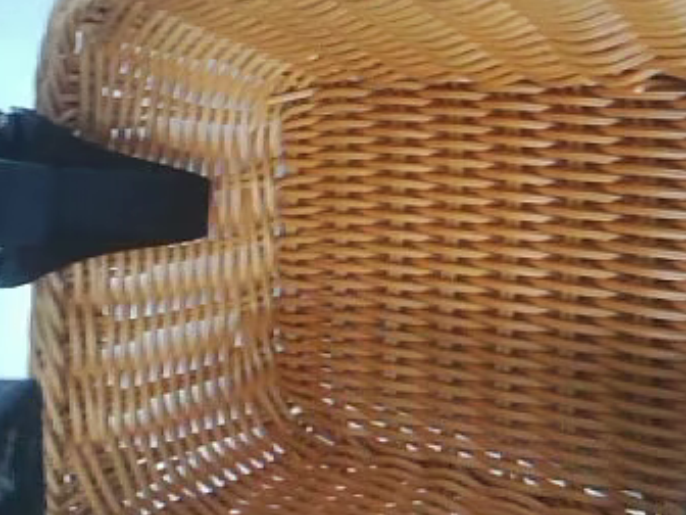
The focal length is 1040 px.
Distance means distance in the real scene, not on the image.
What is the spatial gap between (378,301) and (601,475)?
3.52 inches

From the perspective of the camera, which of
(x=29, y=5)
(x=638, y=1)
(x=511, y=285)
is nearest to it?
(x=638, y=1)

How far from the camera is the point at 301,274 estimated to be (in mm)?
366

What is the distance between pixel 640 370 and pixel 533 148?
0.07m

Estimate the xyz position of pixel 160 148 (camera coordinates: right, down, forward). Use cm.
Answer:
(-5.8, -3.5, 34.0)

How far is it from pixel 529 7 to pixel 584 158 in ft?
0.20

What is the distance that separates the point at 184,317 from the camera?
356 mm

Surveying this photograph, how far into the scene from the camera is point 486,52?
0.906 ft

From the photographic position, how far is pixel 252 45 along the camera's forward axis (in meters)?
0.32

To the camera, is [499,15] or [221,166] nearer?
[499,15]

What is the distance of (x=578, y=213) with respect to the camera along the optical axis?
28.7cm

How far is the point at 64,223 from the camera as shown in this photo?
0.29m

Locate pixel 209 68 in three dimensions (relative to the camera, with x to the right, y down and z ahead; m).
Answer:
(-0.042, -0.061, 0.336)

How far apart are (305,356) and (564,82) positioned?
139 mm

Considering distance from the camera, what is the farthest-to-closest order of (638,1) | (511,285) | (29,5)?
(29,5)
(511,285)
(638,1)

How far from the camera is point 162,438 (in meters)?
0.35

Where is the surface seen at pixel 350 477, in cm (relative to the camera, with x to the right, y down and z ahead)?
(0.3, 7.0, 33.8)

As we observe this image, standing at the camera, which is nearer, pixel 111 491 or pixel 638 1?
pixel 638 1

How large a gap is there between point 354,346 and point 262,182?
6.5 cm

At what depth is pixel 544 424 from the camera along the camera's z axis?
0.989 ft

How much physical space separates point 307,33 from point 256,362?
12.8 cm

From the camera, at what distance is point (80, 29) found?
0.31 meters

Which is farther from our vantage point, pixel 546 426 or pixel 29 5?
pixel 29 5
